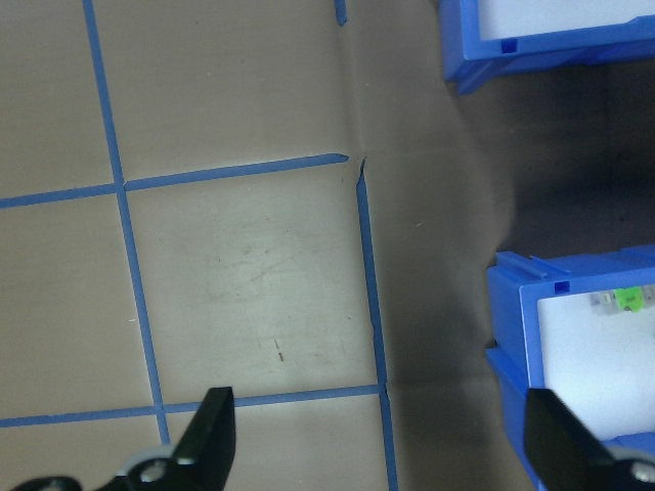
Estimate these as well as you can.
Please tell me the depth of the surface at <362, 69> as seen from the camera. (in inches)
About 17.4in from the camera.

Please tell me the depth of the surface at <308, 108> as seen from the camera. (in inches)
About 17.7in from the camera.

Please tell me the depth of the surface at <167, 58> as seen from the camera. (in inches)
About 17.8in from the camera.

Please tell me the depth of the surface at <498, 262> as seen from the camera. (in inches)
About 17.9in from the camera.

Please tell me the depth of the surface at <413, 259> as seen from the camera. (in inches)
About 18.2in from the camera.

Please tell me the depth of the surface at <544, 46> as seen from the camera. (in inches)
About 12.3in from the camera.

